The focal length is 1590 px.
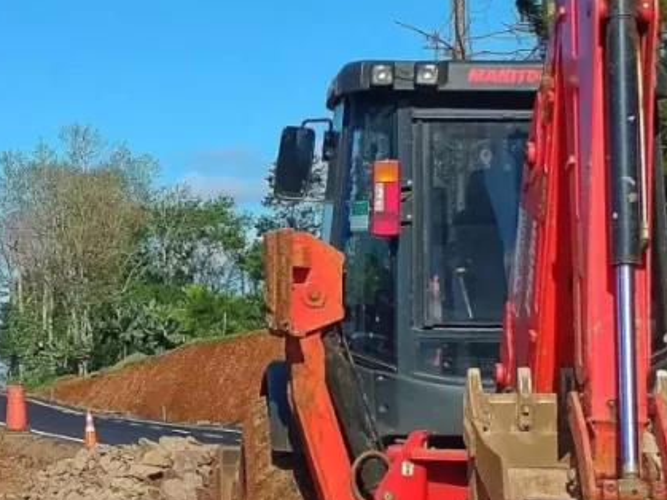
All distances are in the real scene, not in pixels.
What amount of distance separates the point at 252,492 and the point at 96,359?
211ft

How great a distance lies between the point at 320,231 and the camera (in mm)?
8585

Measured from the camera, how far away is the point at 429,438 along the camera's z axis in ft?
22.9

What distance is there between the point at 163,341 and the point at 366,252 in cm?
5970

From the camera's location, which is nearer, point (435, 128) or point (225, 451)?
point (435, 128)

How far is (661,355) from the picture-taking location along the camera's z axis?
23.4 ft

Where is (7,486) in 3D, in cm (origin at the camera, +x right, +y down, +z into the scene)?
(-420, 304, 2013)

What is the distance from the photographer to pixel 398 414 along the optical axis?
23.4 feet

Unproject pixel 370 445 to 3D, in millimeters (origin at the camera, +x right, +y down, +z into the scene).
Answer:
(163, 873, 7137)

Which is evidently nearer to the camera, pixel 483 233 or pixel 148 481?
pixel 483 233

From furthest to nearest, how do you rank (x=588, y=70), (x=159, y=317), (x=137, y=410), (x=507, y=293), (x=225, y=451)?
(x=159, y=317) > (x=137, y=410) > (x=225, y=451) > (x=507, y=293) > (x=588, y=70)

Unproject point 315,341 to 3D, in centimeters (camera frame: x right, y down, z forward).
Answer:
(-8, 40, 702)

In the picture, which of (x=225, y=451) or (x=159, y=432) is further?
(x=159, y=432)

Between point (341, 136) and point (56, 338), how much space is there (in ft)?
230

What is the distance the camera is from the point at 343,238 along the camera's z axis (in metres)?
8.03

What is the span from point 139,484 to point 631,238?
7.19 metres

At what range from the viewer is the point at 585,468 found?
5.67 m

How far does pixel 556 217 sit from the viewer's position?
6257mm

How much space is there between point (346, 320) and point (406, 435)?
2.96 ft

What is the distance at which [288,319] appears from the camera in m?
6.95

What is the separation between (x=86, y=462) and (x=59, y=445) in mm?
14428

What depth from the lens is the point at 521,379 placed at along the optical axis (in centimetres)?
632

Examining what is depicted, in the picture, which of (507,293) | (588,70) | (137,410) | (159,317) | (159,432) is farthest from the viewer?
(159,317)
